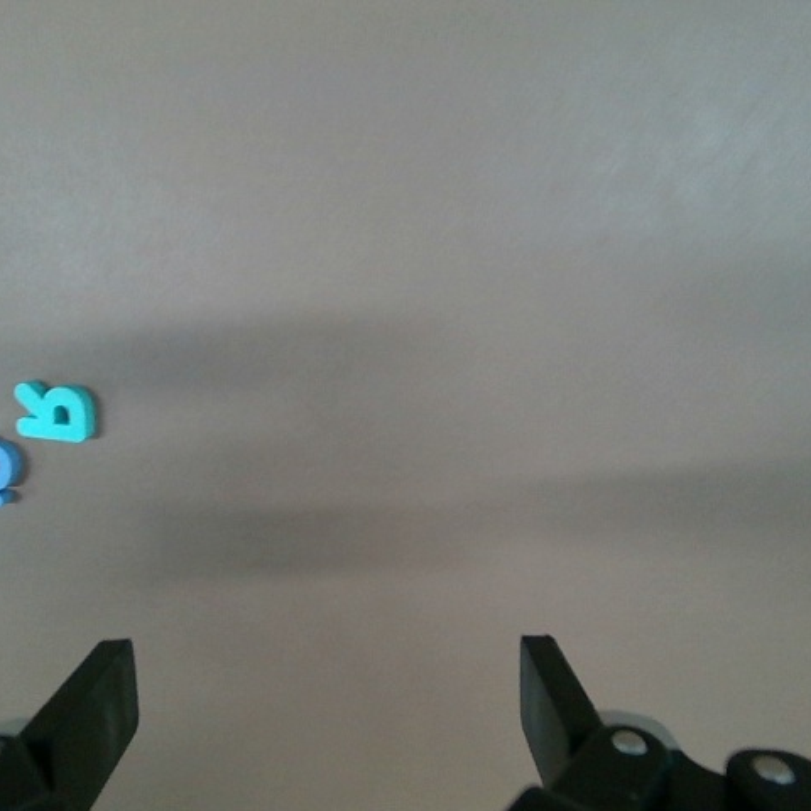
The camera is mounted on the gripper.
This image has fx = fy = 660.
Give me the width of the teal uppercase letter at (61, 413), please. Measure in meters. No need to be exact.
Around 0.03m, I'd say.
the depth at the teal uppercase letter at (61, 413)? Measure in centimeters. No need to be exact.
Roughly 30cm from the viewpoint.
